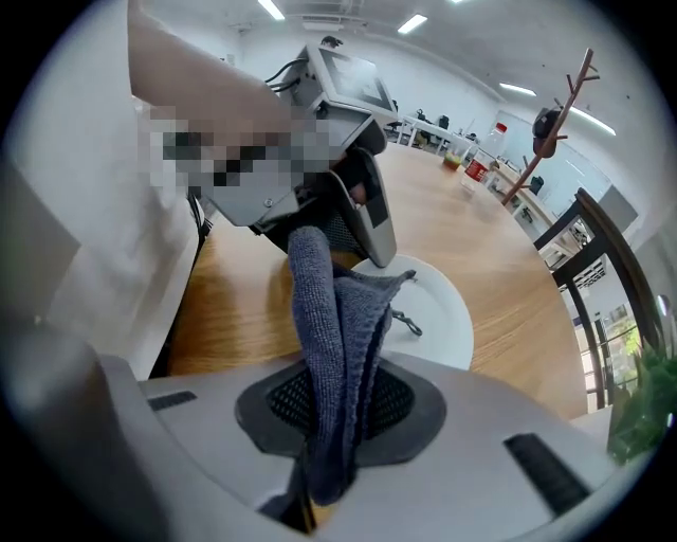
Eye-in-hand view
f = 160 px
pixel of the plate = (443,317)
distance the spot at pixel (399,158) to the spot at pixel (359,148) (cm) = 42.3
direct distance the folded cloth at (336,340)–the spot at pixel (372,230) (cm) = 8.5
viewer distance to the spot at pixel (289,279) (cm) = 15.6
